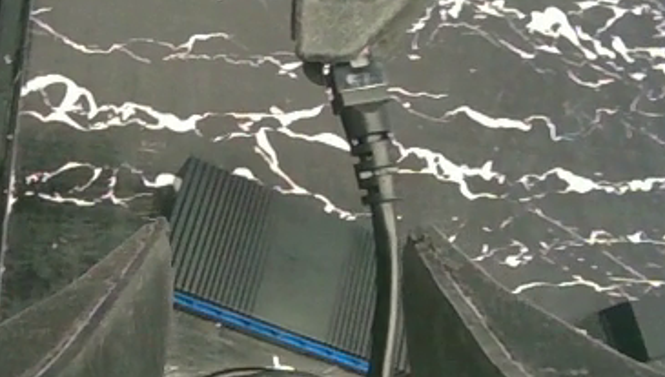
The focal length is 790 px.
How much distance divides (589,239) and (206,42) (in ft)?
0.878

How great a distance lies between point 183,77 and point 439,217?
16.7cm

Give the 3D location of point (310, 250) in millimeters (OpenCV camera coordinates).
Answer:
(-11, 30, 390)

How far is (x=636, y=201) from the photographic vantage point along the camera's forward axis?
539mm

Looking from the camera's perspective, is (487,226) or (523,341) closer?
(523,341)

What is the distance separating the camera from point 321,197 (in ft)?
1.423

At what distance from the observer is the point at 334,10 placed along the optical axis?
163mm

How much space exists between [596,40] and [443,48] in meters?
0.141

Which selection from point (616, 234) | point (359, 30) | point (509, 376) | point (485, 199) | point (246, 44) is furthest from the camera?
point (616, 234)

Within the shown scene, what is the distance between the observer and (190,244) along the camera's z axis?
0.363 m

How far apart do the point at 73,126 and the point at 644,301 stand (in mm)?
336

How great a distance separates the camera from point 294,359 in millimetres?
395

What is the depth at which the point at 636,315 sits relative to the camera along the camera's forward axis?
466mm

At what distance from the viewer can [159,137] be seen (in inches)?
15.93

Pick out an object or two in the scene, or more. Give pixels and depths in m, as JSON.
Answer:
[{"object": "black box", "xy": [263, 274], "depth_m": 0.375}]

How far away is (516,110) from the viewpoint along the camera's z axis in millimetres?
522

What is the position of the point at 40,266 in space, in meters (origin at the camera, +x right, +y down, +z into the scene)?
(-0.133, 0.035, 0.357)

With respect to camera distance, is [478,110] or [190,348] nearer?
[190,348]
